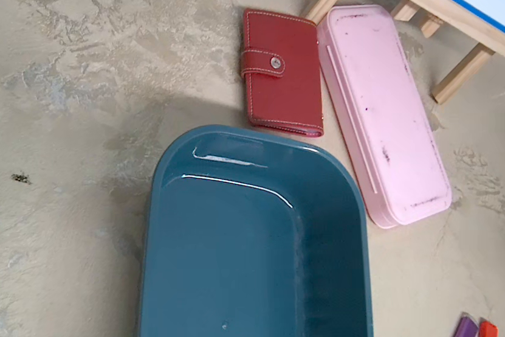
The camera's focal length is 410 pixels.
| longest side of the pink case | 0.198 m |
| camera depth of the pink case | 0.371 m |
